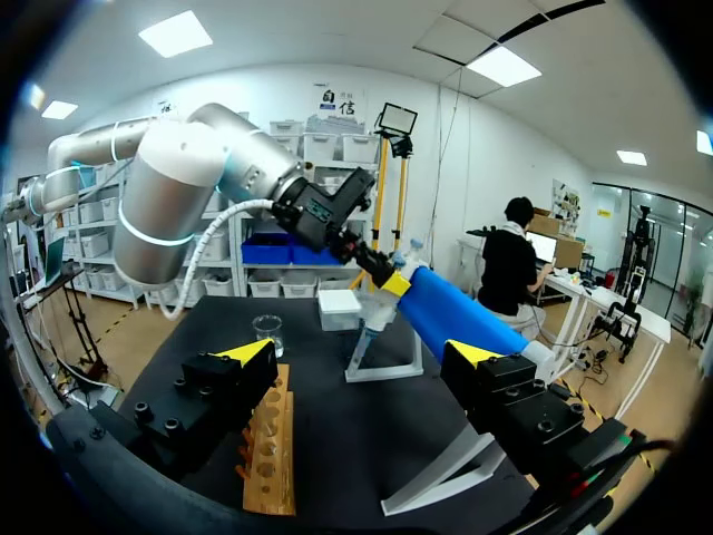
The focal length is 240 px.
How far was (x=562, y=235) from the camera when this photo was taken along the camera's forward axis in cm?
294.2

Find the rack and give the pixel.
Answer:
(274,456)

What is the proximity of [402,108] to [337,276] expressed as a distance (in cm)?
164.0

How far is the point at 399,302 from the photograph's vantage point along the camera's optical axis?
31.8 centimetres

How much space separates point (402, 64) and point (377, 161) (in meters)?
1.29

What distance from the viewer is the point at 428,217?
2.56 metres

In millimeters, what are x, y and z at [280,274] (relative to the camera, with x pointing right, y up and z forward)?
(-775, -138, 2159)

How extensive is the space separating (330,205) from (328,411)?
33.9 centimetres

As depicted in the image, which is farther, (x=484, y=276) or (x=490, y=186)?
(x=490, y=186)

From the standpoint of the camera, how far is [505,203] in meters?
2.75

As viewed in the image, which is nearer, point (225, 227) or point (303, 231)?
point (303, 231)

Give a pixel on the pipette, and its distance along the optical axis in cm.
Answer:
(374, 317), 32.1 cm

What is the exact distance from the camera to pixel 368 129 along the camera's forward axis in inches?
86.29

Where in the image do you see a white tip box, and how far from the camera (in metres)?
(338,308), 0.607 metres

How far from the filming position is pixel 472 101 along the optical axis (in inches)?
90.06

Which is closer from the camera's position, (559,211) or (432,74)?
(432,74)

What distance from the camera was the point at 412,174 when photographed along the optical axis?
240.1 cm

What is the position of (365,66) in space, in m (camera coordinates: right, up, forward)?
(0.053, 2.139, 1.943)

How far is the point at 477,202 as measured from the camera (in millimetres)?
2659

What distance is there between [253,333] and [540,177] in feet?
13.62
